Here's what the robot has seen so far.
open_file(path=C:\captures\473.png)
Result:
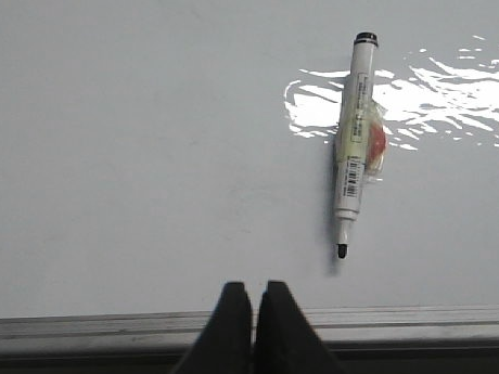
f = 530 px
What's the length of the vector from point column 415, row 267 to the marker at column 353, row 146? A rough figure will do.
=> about 8 cm
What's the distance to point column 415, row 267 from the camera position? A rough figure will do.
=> about 30 cm
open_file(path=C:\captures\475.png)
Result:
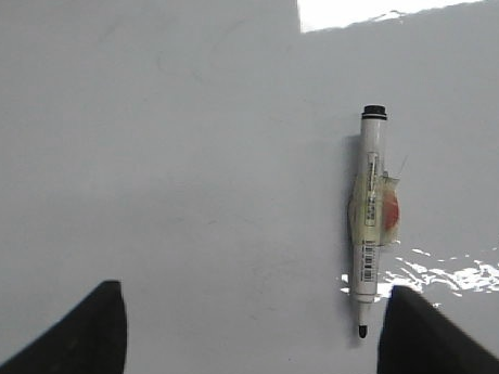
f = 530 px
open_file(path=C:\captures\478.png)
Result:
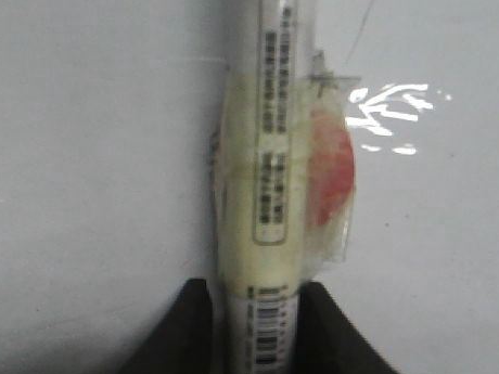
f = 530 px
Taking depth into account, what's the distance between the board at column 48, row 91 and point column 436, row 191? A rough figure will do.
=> about 9 cm
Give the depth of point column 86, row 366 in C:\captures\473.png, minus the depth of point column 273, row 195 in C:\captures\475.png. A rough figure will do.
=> -6 cm
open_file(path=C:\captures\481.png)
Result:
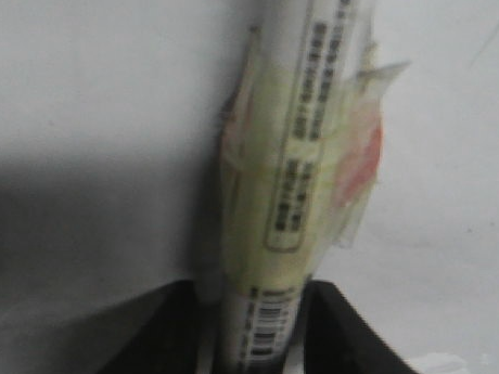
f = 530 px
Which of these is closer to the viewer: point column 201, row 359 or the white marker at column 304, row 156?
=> the white marker at column 304, row 156
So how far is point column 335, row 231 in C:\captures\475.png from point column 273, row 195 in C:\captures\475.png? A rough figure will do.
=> about 4 cm
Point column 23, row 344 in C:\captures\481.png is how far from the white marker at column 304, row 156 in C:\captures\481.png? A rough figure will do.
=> about 8 cm
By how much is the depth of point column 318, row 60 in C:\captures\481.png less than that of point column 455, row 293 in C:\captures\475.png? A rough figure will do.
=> 26 cm
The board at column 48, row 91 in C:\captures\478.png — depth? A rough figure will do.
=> about 11 cm
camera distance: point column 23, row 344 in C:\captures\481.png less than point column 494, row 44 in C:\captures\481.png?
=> no
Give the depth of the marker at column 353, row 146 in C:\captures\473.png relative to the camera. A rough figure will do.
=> about 30 cm
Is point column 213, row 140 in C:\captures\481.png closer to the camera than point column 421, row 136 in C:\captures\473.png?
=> yes
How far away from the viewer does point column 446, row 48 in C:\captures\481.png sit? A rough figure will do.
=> about 10 cm
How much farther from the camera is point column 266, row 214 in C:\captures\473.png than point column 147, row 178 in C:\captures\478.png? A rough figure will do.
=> 20 cm
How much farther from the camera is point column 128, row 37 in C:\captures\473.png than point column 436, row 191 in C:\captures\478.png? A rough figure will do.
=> 23 cm
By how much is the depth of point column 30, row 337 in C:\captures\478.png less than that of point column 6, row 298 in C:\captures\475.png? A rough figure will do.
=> 23 cm
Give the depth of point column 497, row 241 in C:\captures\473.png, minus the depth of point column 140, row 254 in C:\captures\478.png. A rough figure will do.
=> 19 cm
